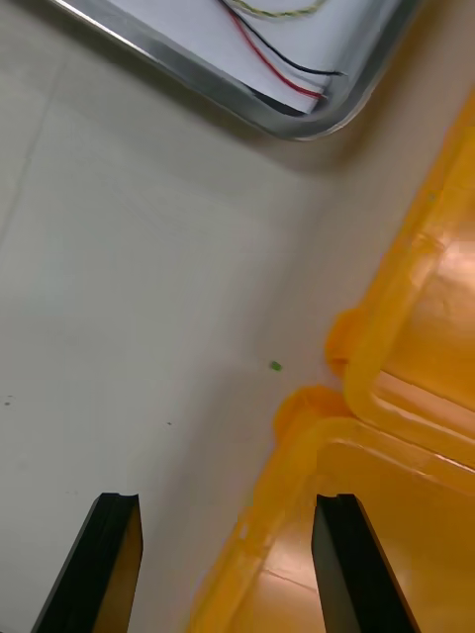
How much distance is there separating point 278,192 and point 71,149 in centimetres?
12.5

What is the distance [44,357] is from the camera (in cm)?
25.3

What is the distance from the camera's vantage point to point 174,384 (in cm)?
25.7

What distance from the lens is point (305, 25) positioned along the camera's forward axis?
221 mm

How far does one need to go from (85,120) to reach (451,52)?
21.7cm

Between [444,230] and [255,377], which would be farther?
[255,377]

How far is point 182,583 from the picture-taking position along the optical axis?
0.957 feet

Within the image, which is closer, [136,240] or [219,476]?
[136,240]

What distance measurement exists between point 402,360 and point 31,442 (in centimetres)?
25.6

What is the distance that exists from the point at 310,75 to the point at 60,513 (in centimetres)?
33.4

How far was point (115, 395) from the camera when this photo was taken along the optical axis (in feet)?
0.85

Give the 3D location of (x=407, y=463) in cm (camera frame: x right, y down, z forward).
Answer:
(9.2, 7.6, 20.1)

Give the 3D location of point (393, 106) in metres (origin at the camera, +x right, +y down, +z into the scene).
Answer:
(0.098, -0.125, 0.230)

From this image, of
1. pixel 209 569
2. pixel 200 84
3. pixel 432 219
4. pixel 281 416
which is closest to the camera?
pixel 432 219

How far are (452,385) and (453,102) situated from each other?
0.584 feet

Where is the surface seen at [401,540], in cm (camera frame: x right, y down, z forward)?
(12.6, 16.5, 28.3)

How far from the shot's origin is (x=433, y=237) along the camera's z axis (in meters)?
0.18

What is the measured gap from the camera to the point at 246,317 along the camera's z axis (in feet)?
0.83

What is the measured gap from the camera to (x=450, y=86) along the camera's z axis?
22.9 cm

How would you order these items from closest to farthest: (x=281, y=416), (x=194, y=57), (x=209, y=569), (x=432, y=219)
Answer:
1. (x=432, y=219)
2. (x=194, y=57)
3. (x=281, y=416)
4. (x=209, y=569)

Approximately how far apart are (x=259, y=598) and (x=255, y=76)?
0.36 metres

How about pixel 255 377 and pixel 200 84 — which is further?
pixel 255 377

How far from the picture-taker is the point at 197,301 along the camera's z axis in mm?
247
